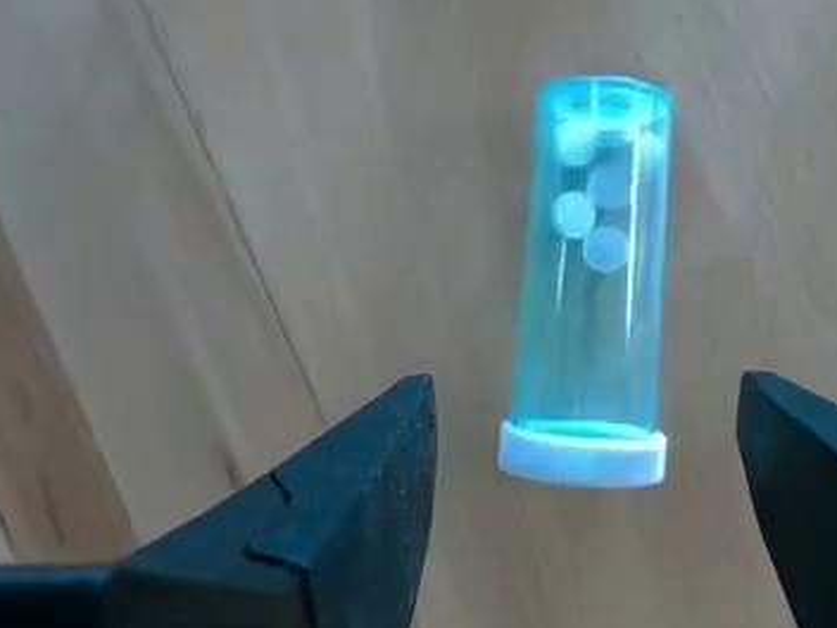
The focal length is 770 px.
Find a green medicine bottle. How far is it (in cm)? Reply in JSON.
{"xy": [598, 281], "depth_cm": 13.4}
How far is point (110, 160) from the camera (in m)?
0.28
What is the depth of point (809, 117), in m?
0.14
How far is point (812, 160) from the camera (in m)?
0.14
